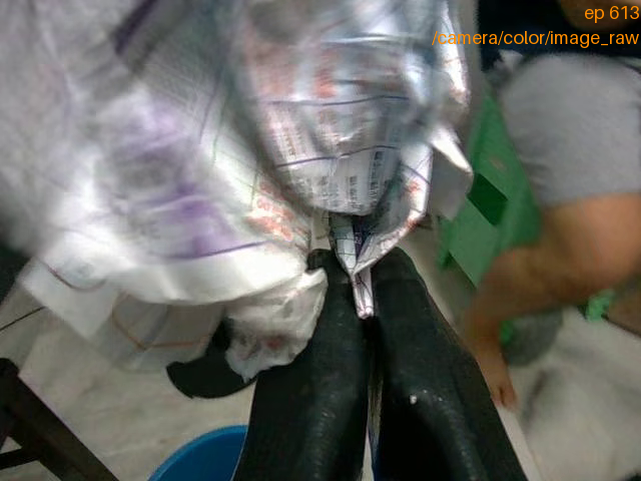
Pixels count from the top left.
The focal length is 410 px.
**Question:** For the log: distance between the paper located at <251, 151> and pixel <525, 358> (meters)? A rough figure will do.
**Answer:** 1.02

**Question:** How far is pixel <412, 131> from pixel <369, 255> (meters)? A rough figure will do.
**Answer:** 0.02

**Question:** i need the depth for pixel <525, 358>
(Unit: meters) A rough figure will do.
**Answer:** 0.92

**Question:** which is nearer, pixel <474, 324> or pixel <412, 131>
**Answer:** pixel <412, 131>

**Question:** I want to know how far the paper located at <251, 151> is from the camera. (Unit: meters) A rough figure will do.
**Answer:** 0.07

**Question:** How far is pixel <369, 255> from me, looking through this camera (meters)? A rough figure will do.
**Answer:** 0.07

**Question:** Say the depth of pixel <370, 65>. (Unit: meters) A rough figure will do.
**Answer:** 0.07

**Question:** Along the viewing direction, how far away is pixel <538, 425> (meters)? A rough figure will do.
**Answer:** 0.84

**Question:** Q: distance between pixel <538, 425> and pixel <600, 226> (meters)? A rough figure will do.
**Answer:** 0.49

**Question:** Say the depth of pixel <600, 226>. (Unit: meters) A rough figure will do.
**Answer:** 0.56

